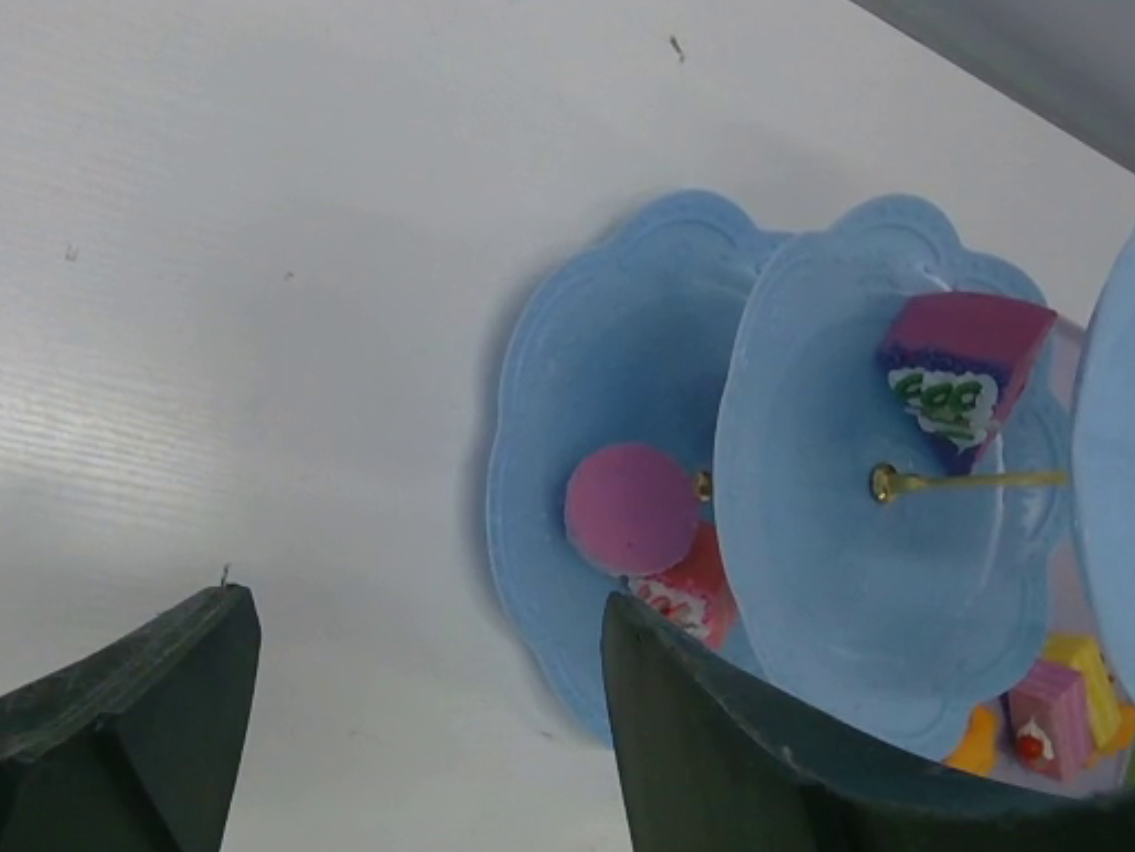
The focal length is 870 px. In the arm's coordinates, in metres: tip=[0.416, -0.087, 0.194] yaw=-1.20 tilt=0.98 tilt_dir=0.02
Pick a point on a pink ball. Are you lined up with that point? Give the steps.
Pink ball: pixel (633, 507)
Going straight down, the gripper lands at: (211, 556)
Gap right in the image ≈ 0.161 m
Gap up in the image ≈ 0.019 m
Image right, in the arm's axes = (cos(yaw), sin(yaw)) = (cos(-1.20), sin(-1.20)) = (0.362, -0.932)
Image up, in the arm's axes = (-sin(yaw), cos(yaw)) = (0.932, 0.362)
Move = gap right × image right + gap up × image up = 0.161 × (0.362, -0.932) + 0.019 × (0.932, 0.362) = (0.076, -0.143) m
Target = tip + move = (0.416, -0.087) + (0.076, -0.143) = (0.492, -0.230) m
Length of the move = √(0.076² + (-0.143)²) = 0.162 m
Lined up (within 0.02 m)? 0.162 ≥ 0.02, so no
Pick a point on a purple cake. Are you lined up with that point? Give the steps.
Purple cake: pixel (959, 352)
Going straight down, the gripper lands at: (211, 556)
Gap right in the image ≈ 0.227 m
Gap up in the image ≈ 0.074 m
Image right, in the arm's axes = (cos(yaw), sin(yaw)) = (cos(-1.20), sin(-1.20)) = (0.362, -0.932)
Image up, in the arm's axes = (-sin(yaw), cos(yaw)) = (0.932, 0.362)
Move = gap right × image right + gap up × image up = 0.227 × (0.362, -0.932) + 0.074 × (0.932, 0.362) = (0.151, -0.185) m
Target = tip + move = (0.416, -0.087) + (0.151, -0.185) = (0.567, -0.272) m
Length of the move = √(0.151² + (-0.185)²) = 0.239 m
Lined up (within 0.02 m)? 0.239 ≥ 0.02, so no
